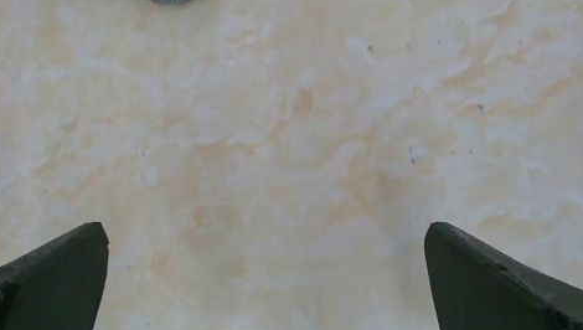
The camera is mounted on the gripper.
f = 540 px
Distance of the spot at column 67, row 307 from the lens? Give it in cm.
11.8 centimetres
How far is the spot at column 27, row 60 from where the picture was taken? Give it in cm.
49.3 centimetres
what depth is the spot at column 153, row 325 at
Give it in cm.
39.1 centimetres
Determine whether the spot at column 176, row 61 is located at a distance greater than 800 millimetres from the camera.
No
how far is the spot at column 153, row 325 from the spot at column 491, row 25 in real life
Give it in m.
0.311 metres
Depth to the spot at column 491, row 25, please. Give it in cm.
33.9 centimetres
